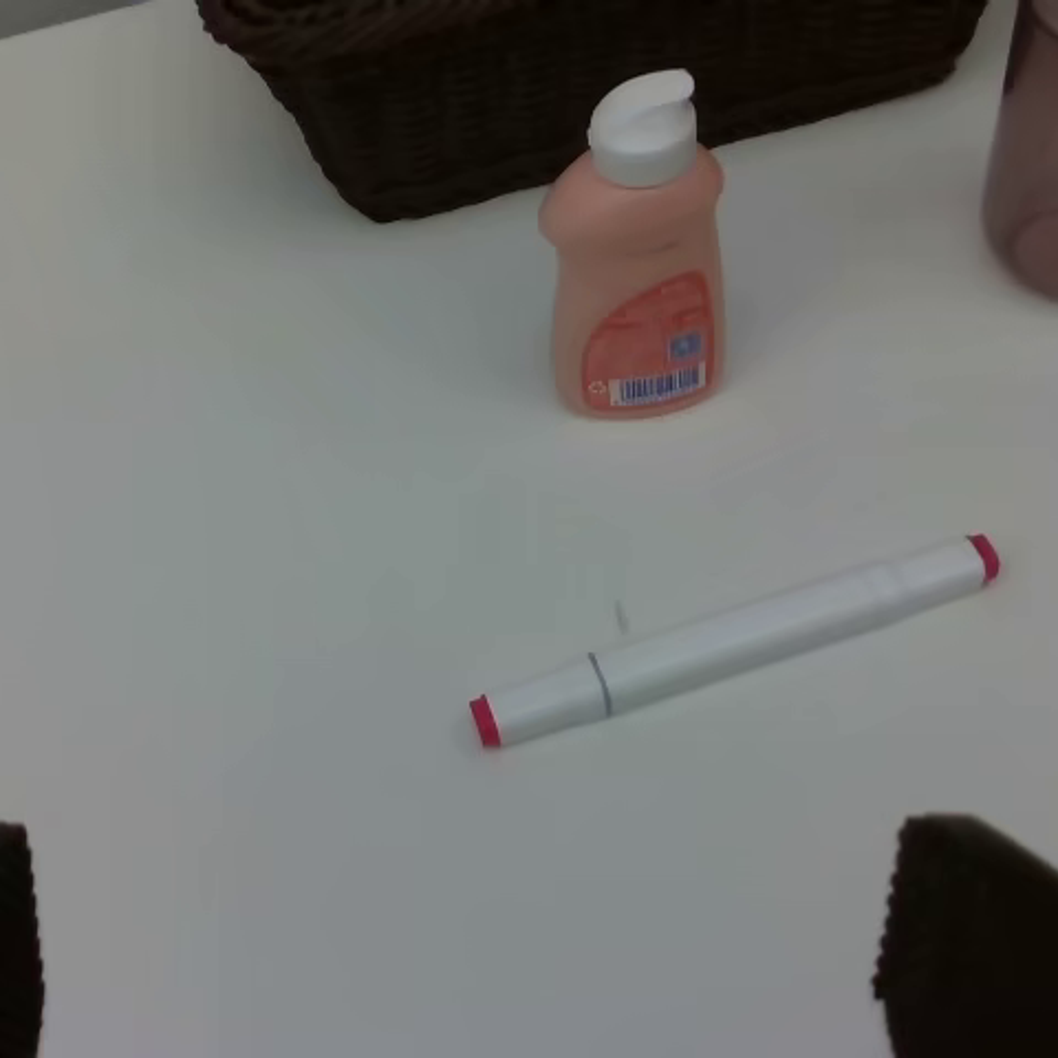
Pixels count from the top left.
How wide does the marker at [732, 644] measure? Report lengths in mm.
17 millimeters wide.

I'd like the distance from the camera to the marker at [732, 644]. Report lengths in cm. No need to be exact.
The camera is 38 centimeters from the marker at [732, 644].

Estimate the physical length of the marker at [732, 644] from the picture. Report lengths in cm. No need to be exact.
Looks like 16 centimeters.

